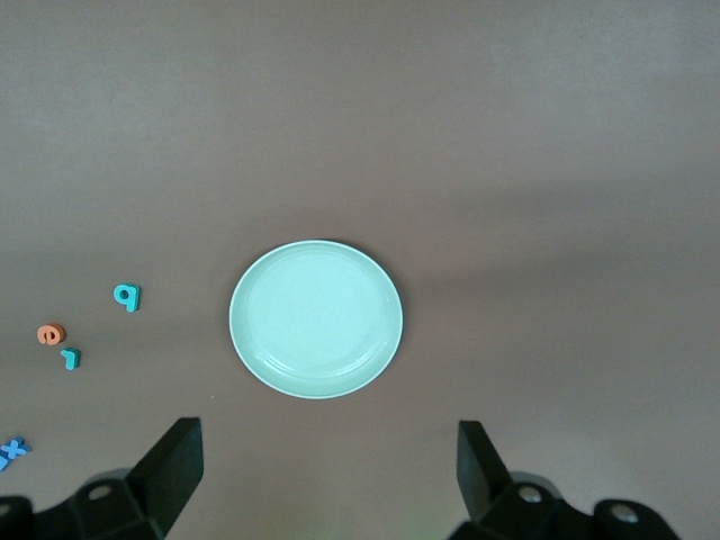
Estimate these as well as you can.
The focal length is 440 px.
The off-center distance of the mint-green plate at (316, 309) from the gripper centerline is 1.6in left.
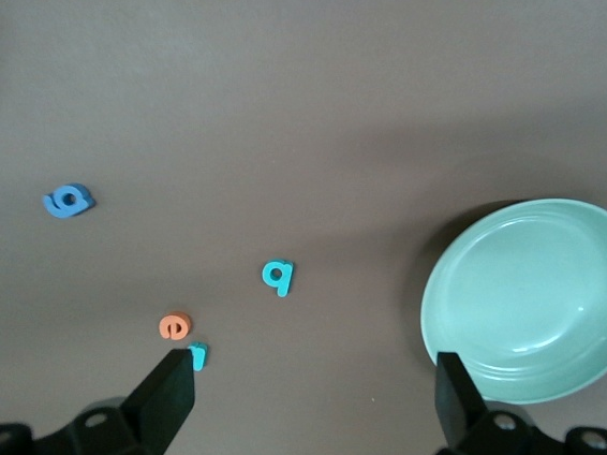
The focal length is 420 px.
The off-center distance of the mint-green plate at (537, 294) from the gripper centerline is 7.3in right.
